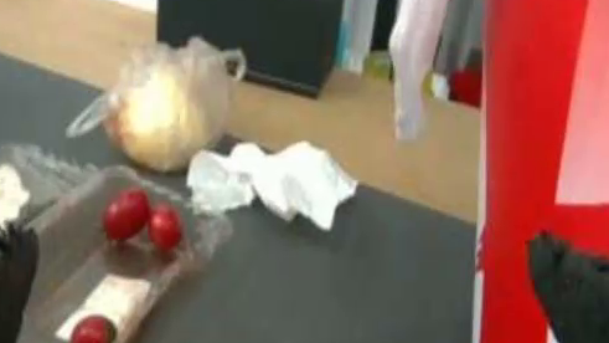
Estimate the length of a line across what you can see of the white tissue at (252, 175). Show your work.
Real span ≈ 13.6 cm
Edge pixels: (190, 166), (354, 192)
Span in pixels = √((354 − 190)² + (192 − 166)²) = 166 px
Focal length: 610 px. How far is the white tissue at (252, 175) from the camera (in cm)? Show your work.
Depth = focal length × real span ÷ span in pixels = 610 × 13.6 ÷ 166 = 50.0 cm
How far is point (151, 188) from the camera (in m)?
0.419
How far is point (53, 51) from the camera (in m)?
0.710
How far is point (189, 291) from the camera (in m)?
0.385
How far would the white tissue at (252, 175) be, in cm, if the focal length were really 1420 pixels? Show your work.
Depth = focal length × real span ÷ span in pixels = 1420 × 13.6 ÷ 166 = 116.3 cm
